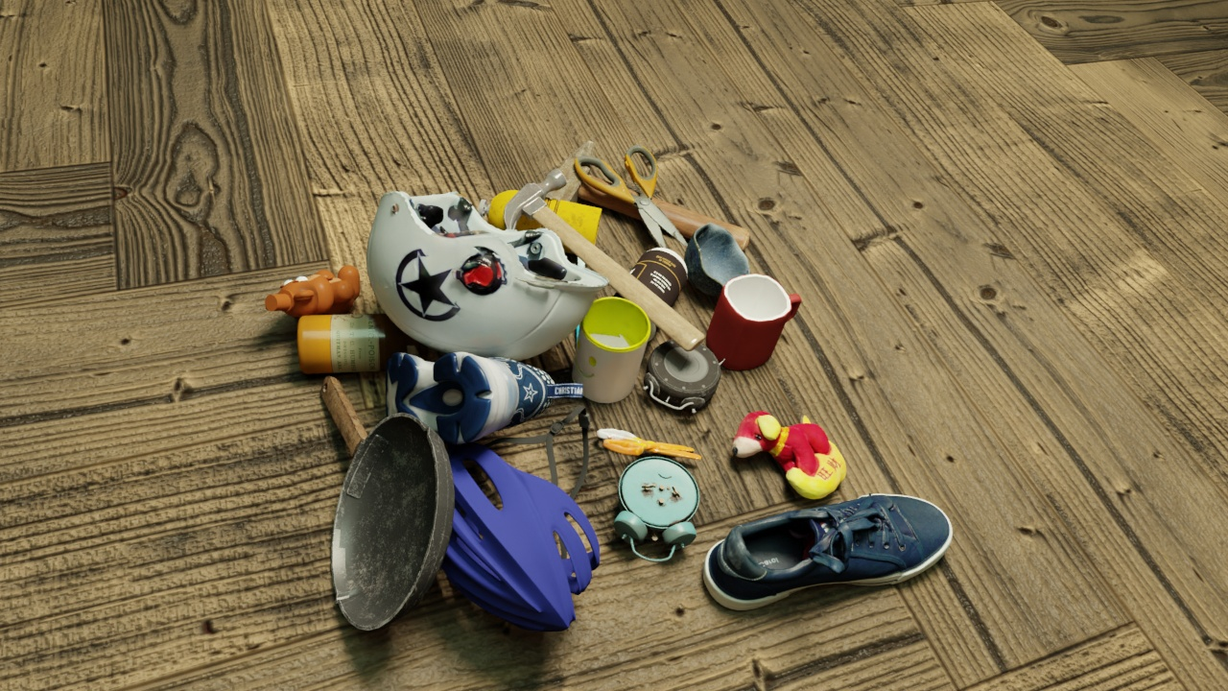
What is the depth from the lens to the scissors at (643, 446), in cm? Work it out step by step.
Edges: (596, 436), (700, 459)
Actual size parallel to the image plane ≈ 12.4 cm
Size in pixels = √((700 - 596)² + (459 - 436)²) = 107 px
Focal length ≈ 880 px
Distance from the camera = focal length × actual size / size in pixels = 880 × 12.4 / 107 = 102.0 cm
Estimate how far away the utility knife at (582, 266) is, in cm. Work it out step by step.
Edges: (580, 258), (577, 341)
Actual size parallel to the image plane ≈ 10.8 cm
Size in pixels = √((580 - 577)² + (341 - 258)²) = 83 px
Distance from the camera = focal length × actual size / size in pixels = 880 × 10.8 / 83 = 114.5 cm
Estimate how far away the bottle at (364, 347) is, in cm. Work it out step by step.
Edges: (297, 346), (417, 343)
Actual size parallel to the image plane ≈ 14.2 cm
Size in pixels = √((417 - 297)² + (346 - 343)²) = 120 px
Distance from the camera = focal length × actual size / size in pixels = 880 × 14.2 / 120 = 104.1 cm
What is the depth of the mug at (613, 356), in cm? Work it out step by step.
Edges: (625, 299), (592, 400)
Actual size parallel to the image plane ≈ 12.9 cm
Size in pixels = √((625 - 592)² + (400 - 299)²) = 106 px
Distance from the camera = focal length × actual size / size in pixels = 880 × 12.9 / 106 = 107.1 cm
